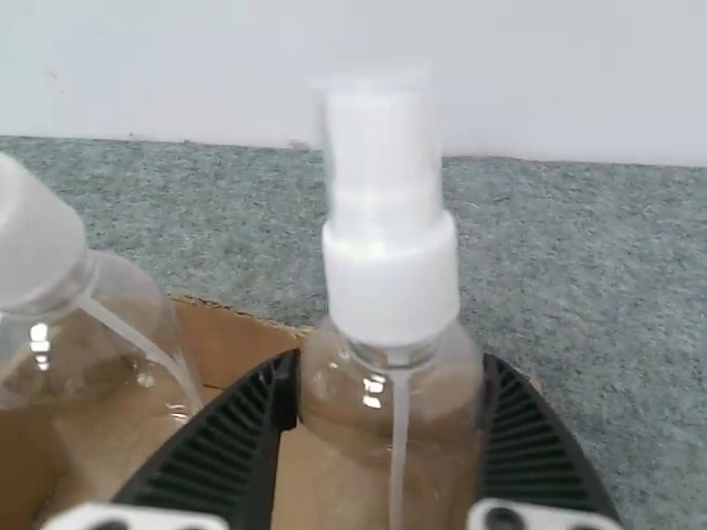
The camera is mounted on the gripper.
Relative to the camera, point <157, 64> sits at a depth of 34.1 cm.
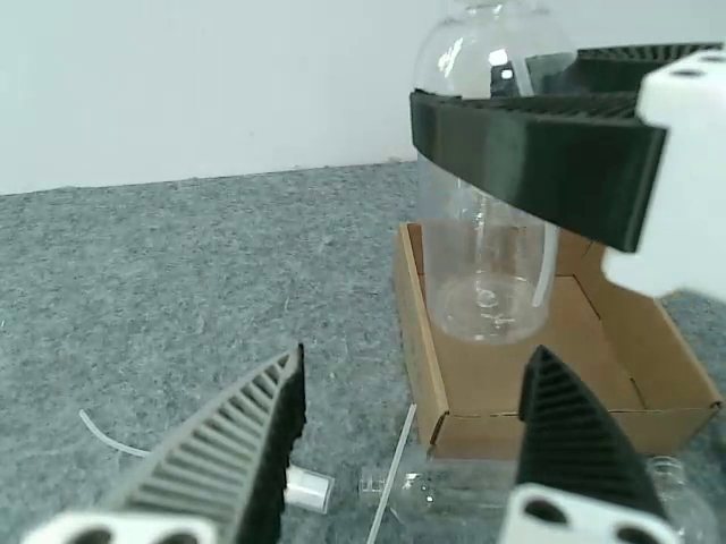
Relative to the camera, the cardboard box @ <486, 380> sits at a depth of 36.2 cm.
